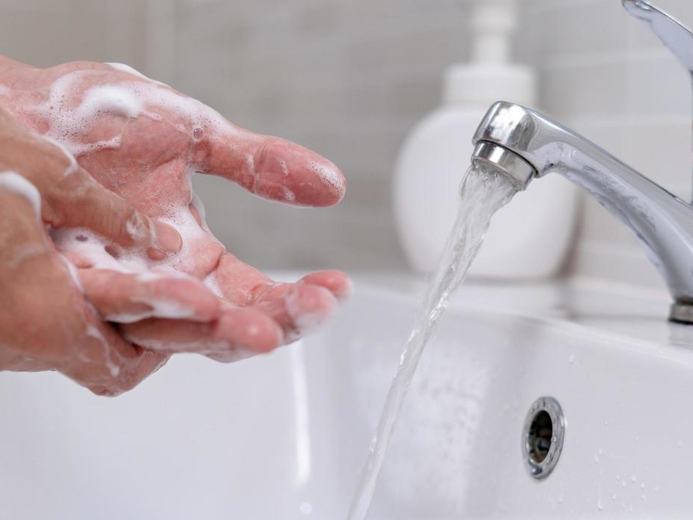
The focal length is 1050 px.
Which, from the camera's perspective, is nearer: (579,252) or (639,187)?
(639,187)

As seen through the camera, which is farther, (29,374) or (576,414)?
(29,374)

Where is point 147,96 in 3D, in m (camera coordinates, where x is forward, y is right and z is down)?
(0.60, -0.11, -0.09)

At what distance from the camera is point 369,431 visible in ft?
2.49

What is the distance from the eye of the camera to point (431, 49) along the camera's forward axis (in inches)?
42.2

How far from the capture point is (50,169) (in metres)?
0.47

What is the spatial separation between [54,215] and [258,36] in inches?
39.9

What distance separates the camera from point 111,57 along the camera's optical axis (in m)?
1.69

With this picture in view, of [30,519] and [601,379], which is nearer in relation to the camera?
[601,379]

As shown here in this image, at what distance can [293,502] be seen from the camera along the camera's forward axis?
0.76 meters

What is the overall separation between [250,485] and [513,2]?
1.43ft

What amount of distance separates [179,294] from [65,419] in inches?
14.8

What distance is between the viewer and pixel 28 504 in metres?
0.72

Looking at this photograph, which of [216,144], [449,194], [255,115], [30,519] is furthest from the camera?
[255,115]

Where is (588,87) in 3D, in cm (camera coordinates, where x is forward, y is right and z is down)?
(87, 19, -14)

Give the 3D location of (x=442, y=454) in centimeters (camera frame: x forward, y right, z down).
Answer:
(69, 6, 13)

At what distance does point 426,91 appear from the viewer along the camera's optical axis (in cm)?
108

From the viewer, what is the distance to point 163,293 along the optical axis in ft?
1.41

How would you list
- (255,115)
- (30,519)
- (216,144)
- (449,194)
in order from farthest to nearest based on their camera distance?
1. (255,115)
2. (449,194)
3. (30,519)
4. (216,144)

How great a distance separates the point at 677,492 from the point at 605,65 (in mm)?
438

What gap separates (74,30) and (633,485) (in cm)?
135

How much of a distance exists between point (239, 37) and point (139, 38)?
11.2 inches

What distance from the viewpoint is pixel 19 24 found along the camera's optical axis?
161 cm
